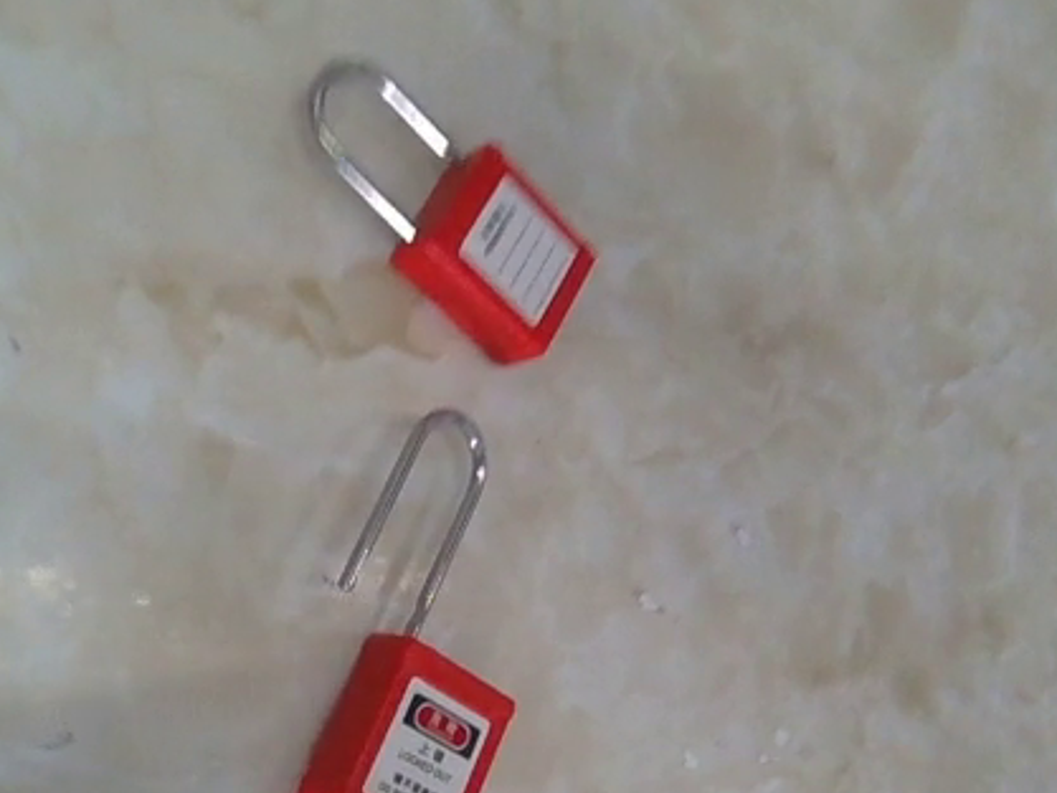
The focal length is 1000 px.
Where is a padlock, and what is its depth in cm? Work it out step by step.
Location: (485, 249)
Endpoints: (312, 84), (564, 316)
Span in the image = √((564 - 312)² + (316 - 84)²) = 343 px
Real span ≈ 8.8 cm
Depth = focal length × real span / span in the image = 1000 × 8.8 / 343 = 25.7 cm
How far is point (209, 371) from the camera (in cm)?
23.5
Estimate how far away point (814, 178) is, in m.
0.38
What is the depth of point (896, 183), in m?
0.41
